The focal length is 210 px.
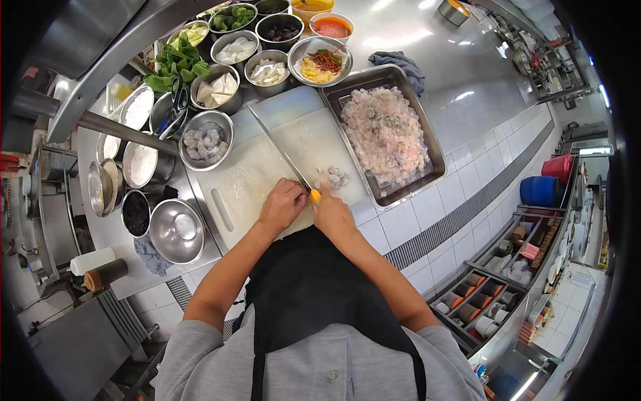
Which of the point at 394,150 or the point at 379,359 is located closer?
the point at 379,359

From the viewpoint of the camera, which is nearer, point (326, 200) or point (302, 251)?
point (326, 200)

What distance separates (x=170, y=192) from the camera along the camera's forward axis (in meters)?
0.51

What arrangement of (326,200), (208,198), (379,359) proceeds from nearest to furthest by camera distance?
(379,359) < (326,200) < (208,198)

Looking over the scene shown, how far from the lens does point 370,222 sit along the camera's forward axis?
1.65 meters

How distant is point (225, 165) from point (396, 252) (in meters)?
1.79

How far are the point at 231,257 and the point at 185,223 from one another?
246 mm

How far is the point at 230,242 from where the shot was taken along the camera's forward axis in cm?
49.8

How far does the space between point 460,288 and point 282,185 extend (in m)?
1.79

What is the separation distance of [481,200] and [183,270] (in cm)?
260.4

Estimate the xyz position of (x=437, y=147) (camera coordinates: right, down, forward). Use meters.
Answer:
(0.395, -0.175, 0.537)

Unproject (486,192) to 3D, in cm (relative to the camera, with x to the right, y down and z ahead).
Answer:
(199.7, -12.5, 169.4)

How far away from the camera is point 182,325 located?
0.24 metres

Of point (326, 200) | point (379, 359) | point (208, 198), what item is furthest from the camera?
point (208, 198)

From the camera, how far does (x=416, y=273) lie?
1.57 meters

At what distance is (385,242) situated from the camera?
1.55 m

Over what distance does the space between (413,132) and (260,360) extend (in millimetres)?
630

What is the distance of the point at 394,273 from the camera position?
1.140 ft

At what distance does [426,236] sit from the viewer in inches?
73.49

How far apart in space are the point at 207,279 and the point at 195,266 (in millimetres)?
258

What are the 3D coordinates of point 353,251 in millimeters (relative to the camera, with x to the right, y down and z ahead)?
(80, 92, 377)

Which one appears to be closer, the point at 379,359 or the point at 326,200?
the point at 379,359

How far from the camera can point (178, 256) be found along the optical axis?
0.44 meters
